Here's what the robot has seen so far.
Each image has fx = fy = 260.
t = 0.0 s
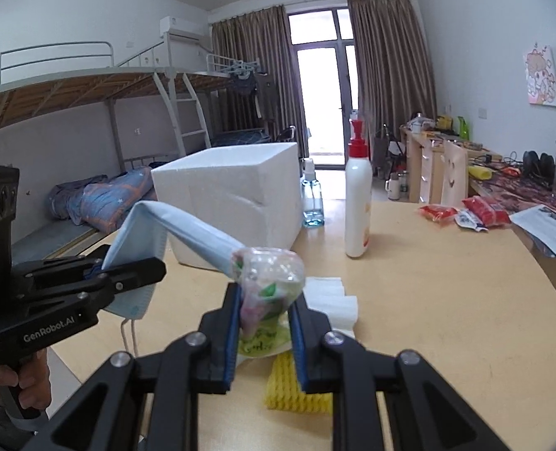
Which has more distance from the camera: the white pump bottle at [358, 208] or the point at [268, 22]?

the point at [268, 22]

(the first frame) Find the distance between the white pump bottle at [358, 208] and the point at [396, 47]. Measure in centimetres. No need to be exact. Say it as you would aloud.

three hundred sixty-three centimetres

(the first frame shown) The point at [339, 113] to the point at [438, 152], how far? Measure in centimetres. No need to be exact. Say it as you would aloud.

two hundred forty-eight centimetres

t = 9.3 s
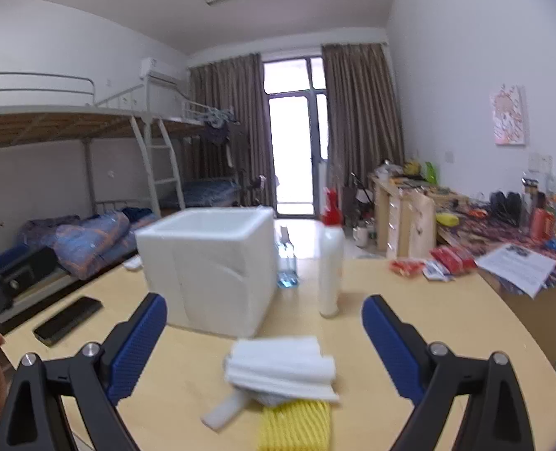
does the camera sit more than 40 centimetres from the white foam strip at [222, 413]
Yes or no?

no

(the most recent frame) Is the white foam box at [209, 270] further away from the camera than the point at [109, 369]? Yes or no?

yes

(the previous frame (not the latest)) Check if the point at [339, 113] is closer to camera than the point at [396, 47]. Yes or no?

no

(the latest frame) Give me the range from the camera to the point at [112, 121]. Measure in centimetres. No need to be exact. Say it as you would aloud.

one hundred sixty-seven centimetres

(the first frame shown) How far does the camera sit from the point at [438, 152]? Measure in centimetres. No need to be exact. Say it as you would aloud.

one hundred thirty-three centimetres

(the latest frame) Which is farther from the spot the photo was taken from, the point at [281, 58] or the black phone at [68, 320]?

the point at [281, 58]

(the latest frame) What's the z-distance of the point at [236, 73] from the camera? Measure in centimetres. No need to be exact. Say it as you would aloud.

three hundred fifty-three centimetres

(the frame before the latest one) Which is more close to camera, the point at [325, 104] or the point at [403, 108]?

the point at [403, 108]

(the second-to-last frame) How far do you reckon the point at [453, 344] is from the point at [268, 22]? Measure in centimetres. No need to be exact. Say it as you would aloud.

four hundred twenty-eight centimetres

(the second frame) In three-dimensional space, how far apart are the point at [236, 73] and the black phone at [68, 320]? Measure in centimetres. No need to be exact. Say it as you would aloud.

four hundred seventeen centimetres

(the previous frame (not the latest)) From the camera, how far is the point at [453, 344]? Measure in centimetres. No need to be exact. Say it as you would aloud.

twenty centimetres

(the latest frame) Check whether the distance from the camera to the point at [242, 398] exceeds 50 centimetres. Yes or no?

no

